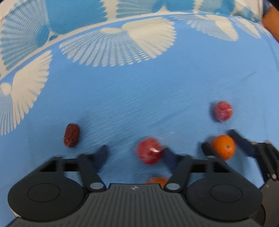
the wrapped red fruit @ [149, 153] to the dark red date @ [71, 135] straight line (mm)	99
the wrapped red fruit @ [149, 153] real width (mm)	28
